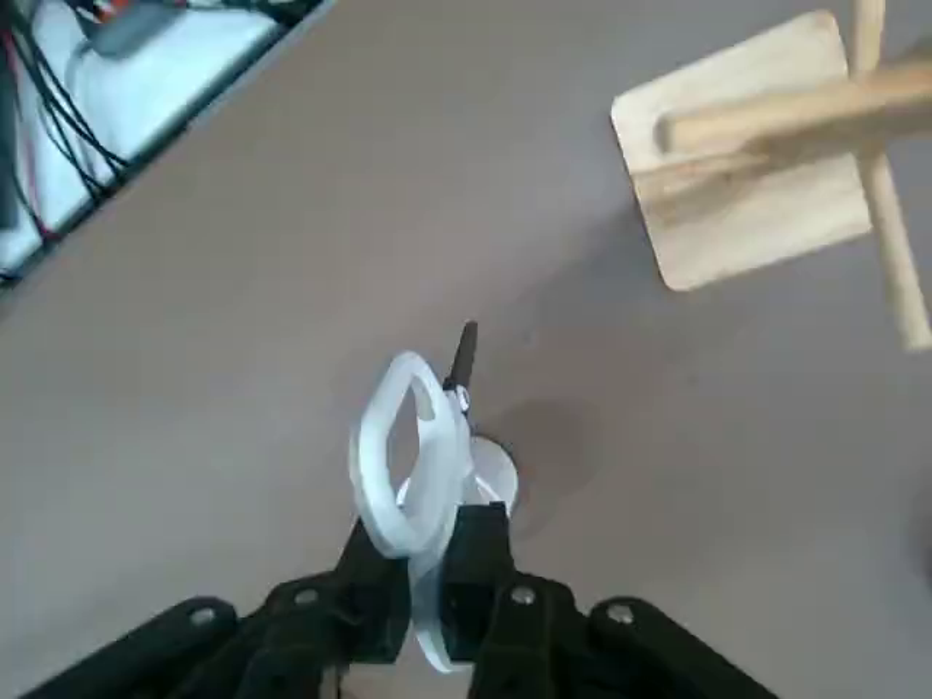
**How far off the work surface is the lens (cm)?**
48.9 centimeters

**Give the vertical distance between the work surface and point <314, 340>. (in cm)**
0.0 centimeters

